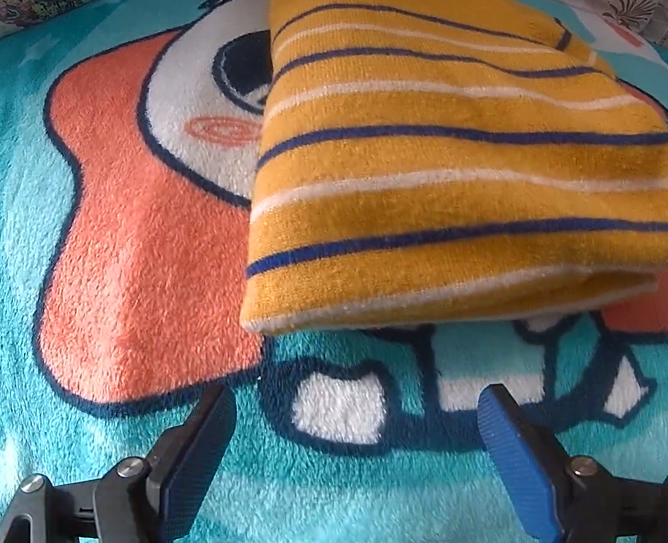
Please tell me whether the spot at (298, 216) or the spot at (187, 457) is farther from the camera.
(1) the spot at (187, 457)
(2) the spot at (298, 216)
2
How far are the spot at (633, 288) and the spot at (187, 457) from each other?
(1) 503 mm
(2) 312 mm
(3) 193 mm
3
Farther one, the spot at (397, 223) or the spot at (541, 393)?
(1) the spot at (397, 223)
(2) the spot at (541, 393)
2
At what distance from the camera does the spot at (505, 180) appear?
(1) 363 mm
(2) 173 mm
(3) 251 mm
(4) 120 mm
4
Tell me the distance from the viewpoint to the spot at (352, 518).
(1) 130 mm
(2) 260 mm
1
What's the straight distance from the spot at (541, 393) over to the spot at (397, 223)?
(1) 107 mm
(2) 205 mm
1
